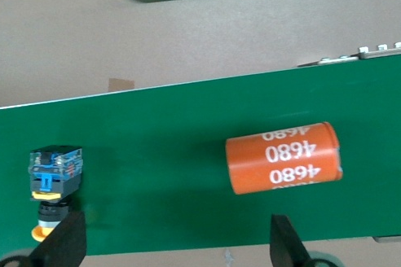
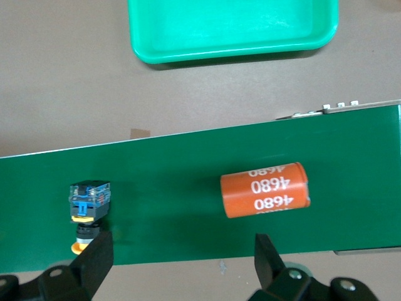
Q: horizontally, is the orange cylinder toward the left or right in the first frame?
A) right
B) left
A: A)
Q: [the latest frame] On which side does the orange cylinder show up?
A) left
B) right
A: B)
